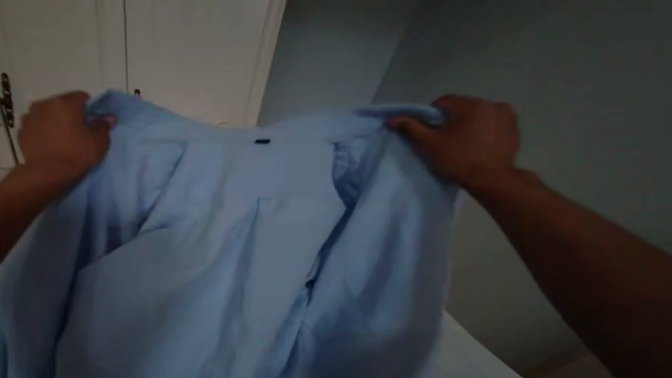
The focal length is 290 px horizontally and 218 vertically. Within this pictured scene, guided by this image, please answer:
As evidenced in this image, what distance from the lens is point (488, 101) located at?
0.355 metres

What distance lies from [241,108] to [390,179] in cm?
91.0

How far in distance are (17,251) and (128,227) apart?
0.116 m

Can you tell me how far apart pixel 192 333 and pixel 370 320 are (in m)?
0.203

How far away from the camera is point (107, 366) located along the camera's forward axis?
20.9 cm

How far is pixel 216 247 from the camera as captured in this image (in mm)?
289

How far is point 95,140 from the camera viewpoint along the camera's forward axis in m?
0.234

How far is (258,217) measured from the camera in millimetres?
319

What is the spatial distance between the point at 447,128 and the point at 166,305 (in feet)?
1.182

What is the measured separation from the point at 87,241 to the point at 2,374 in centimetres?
20.4

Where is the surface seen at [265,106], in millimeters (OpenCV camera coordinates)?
(-263, -408, 1174)

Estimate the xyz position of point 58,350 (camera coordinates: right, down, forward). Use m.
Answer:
(-0.271, 0.215, 0.195)

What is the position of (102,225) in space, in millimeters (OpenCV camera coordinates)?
(-243, 44, 255)

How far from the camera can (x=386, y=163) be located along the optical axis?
1.293 feet

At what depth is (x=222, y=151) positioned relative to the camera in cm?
33.9

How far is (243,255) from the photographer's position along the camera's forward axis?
11.85 inches

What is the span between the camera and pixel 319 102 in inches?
57.66

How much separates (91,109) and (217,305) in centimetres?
31.3
